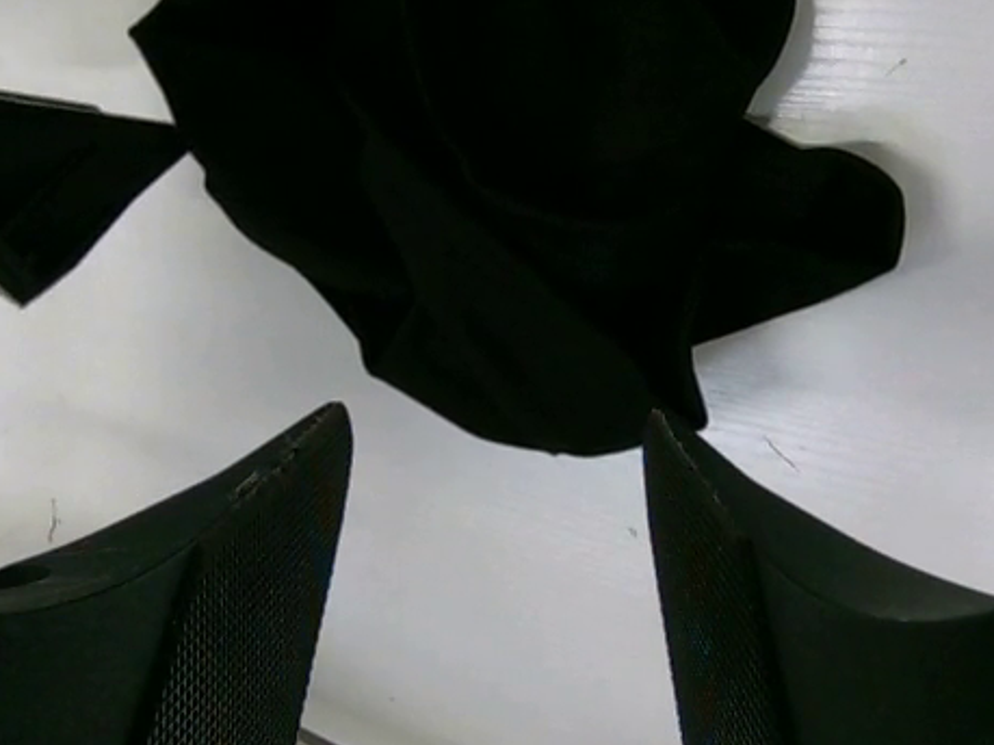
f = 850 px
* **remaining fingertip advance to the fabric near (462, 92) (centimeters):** 15.2
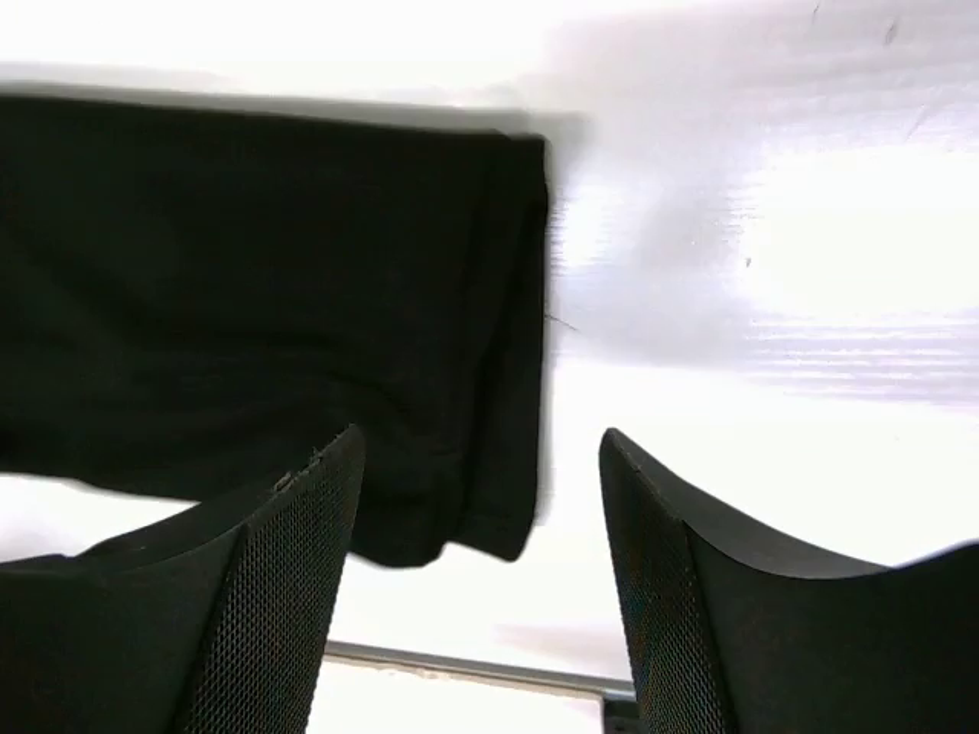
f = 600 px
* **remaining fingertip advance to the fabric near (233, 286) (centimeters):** 6.1
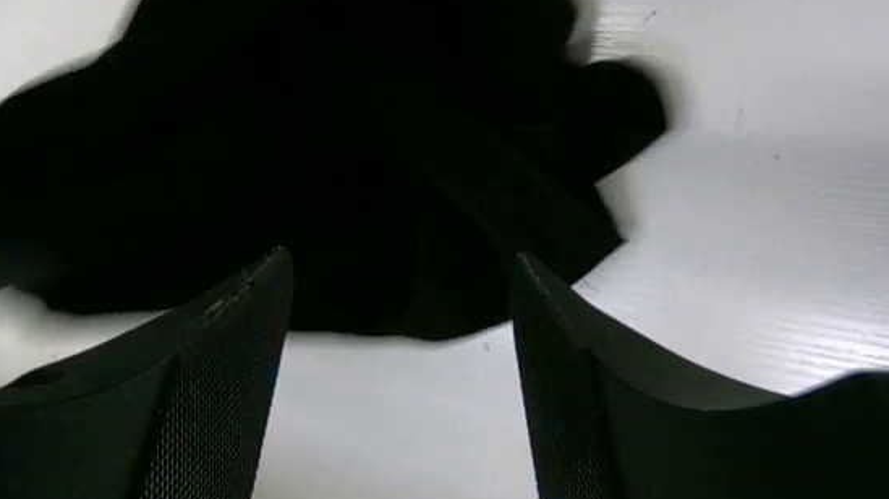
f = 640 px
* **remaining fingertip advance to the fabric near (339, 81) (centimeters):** 17.9
